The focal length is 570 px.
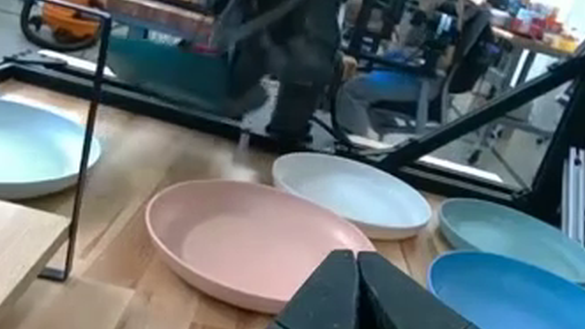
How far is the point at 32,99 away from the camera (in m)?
0.73

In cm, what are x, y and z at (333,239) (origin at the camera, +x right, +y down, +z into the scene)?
(4.0, 7.2, 54.8)

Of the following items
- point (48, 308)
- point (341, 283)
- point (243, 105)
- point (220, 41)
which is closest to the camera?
point (341, 283)

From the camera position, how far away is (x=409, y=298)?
8.1 centimetres

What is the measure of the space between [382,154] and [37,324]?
1.822ft

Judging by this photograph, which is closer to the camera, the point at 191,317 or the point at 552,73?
the point at 191,317

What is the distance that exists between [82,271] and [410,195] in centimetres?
41.1

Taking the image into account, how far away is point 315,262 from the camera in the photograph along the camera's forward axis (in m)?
0.52

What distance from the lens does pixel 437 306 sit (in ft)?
0.26

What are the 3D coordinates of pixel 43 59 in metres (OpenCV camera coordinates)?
(-0.363, -0.153, 0.847)

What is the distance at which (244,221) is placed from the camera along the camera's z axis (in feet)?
1.82

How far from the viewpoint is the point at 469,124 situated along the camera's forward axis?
786 mm

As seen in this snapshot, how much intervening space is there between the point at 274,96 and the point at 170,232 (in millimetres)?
337

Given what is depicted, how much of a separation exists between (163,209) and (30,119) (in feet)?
0.74

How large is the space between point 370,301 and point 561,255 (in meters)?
0.66

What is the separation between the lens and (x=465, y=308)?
50.0 cm

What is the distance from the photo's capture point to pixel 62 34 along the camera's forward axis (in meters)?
4.72

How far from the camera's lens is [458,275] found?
1.715ft

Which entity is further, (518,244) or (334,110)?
(334,110)

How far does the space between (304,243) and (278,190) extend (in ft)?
0.24

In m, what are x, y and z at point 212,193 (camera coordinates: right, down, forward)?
(-0.076, 0.029, 0.558)

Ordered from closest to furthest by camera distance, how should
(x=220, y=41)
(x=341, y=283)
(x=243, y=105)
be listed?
(x=341, y=283)
(x=220, y=41)
(x=243, y=105)

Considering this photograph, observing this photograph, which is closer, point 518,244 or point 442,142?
point 518,244
